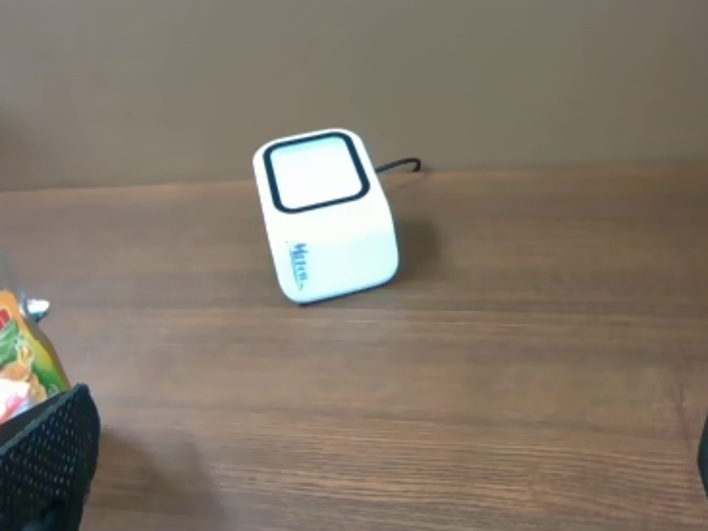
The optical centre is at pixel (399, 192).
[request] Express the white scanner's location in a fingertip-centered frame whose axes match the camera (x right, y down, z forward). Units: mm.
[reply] (-57, -34, 366)
